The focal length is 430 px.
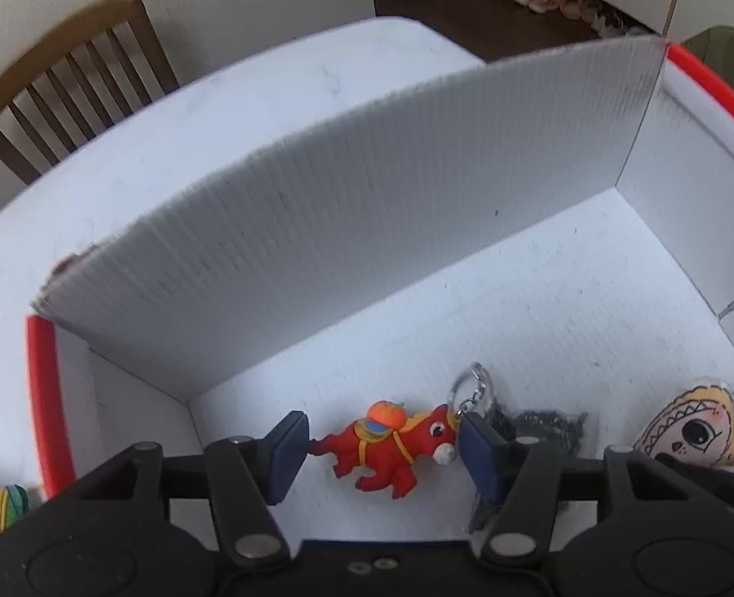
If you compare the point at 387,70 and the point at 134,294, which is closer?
the point at 134,294

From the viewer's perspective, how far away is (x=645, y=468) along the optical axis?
3.02 inches

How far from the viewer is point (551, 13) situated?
1.643 metres

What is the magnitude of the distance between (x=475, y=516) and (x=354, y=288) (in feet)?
0.367

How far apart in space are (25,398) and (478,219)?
309mm

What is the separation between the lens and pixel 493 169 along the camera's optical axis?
6.68 inches

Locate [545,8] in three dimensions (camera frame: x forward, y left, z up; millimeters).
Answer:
(1615, -836, 1418)

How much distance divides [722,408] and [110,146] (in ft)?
1.490

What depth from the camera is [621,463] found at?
0.081m

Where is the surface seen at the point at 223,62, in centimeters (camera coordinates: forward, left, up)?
(94.9, 37.1, 60.6)

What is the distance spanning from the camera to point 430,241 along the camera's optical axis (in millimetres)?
192

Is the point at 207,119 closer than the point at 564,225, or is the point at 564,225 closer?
the point at 564,225

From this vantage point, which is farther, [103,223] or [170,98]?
[170,98]

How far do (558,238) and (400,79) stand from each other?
0.177 m

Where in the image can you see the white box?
[397, 203]

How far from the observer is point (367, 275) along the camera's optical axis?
19.1 centimetres

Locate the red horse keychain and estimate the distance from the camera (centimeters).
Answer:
[391, 447], 14.6 centimeters

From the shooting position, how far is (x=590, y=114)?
0.530 feet

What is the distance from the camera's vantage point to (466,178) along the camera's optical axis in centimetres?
16.8
